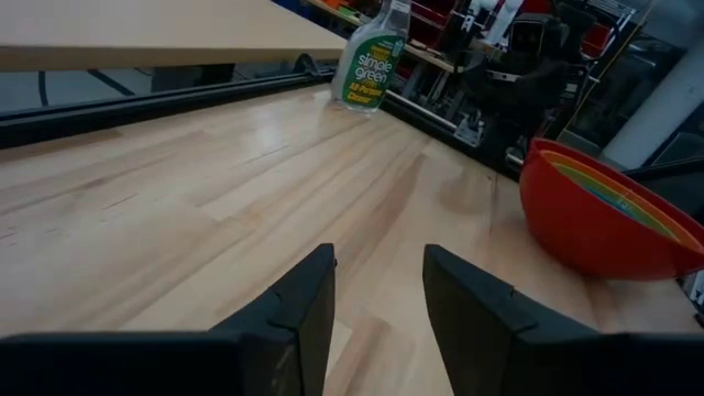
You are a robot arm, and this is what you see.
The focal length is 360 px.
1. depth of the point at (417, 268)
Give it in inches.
13.7 in.
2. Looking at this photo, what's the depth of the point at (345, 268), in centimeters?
The depth is 30.8 cm.
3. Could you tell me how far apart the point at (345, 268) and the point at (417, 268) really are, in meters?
Best guess: 0.080 m.
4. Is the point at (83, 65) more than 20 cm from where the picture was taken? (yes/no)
yes
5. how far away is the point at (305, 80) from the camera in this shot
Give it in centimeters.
Roughly 65.7 cm.
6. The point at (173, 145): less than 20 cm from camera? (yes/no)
no
